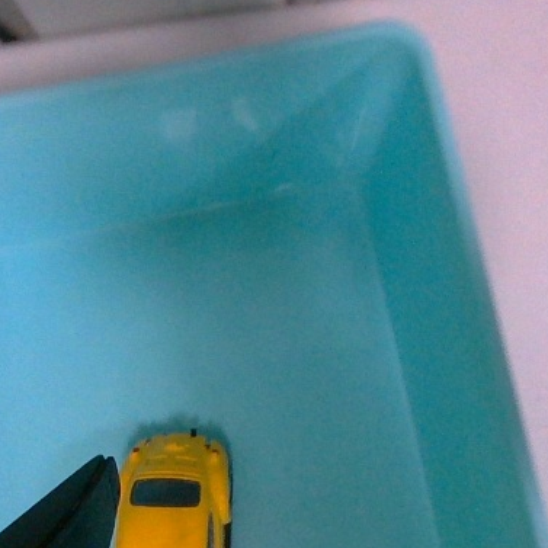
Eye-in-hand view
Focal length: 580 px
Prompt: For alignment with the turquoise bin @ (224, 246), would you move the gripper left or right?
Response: Confirmed: left.

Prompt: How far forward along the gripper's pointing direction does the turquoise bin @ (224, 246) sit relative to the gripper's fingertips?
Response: 168 millimeters in the pointing direction.

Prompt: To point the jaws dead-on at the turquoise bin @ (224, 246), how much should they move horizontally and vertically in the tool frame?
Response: It's 38 millimeters to the left and 25 millimeters down.

